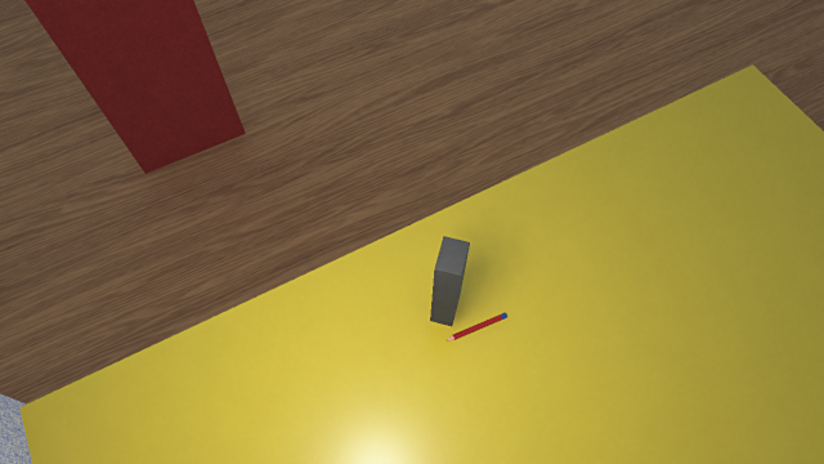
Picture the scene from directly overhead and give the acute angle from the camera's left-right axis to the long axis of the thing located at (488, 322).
~24°

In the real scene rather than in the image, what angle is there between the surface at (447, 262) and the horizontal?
~0°

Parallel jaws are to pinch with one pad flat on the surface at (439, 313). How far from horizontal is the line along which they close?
~0°

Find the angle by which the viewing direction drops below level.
~62°

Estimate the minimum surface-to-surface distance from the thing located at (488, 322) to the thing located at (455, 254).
~0.5 in

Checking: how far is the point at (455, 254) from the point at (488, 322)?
~8.2 in

